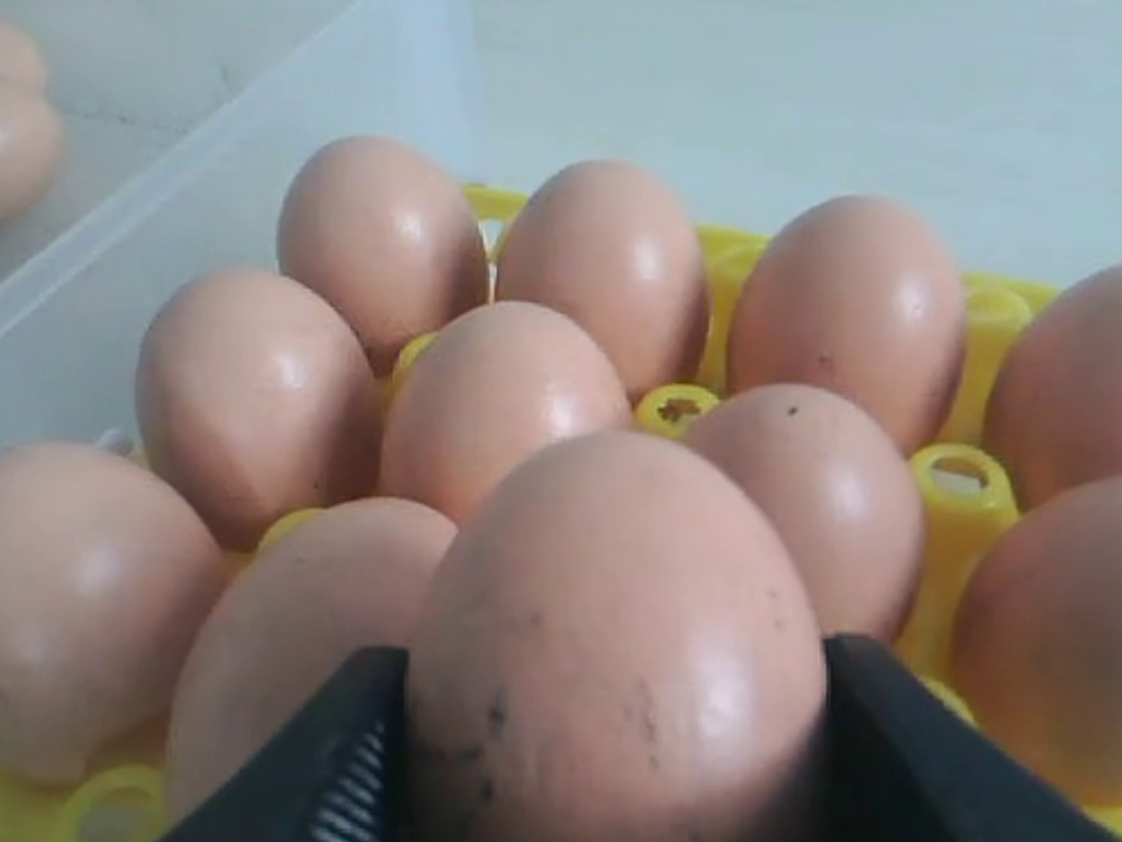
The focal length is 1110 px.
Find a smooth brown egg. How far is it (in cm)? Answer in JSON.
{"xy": [854, 299], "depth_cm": 18.5}
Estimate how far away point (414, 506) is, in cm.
15.5
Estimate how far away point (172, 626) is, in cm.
15.9
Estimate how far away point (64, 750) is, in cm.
15.4
